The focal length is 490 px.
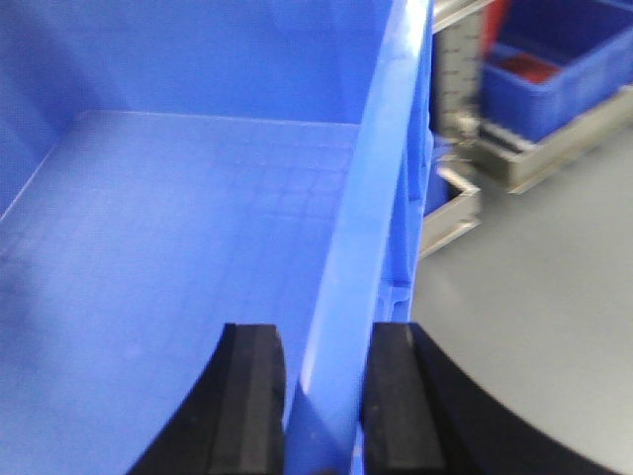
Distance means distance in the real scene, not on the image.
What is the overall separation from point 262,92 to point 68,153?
170 mm

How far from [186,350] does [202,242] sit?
7.9 cm

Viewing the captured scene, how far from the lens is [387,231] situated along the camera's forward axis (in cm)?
11.9

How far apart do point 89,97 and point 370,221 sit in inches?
14.28

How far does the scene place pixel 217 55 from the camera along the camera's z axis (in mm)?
339

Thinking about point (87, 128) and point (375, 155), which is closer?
point (375, 155)

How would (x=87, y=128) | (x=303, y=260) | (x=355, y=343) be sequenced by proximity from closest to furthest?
(x=355, y=343), (x=303, y=260), (x=87, y=128)

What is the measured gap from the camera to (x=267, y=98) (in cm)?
35.9

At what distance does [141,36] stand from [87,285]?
177mm

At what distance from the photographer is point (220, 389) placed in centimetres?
9.3

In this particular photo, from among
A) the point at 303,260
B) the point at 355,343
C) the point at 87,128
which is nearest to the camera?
the point at 355,343

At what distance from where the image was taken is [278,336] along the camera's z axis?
109mm

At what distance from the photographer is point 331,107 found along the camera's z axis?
35.3 centimetres

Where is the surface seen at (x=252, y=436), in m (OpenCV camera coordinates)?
(-0.009, 0.034, 0.076)

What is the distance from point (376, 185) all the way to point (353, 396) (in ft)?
0.170

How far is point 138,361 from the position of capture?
0.298 metres

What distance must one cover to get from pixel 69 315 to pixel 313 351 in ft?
0.909

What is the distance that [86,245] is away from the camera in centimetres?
36.0

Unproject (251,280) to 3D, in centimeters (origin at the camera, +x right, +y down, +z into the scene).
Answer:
(-4.0, 3.9, 31.9)

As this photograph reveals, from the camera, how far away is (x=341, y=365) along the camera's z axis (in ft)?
0.336

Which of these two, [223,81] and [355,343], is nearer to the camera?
[355,343]

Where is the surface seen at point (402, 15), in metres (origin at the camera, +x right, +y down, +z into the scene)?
(0.031, -0.072, 0.172)

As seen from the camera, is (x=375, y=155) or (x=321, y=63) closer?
(x=375, y=155)
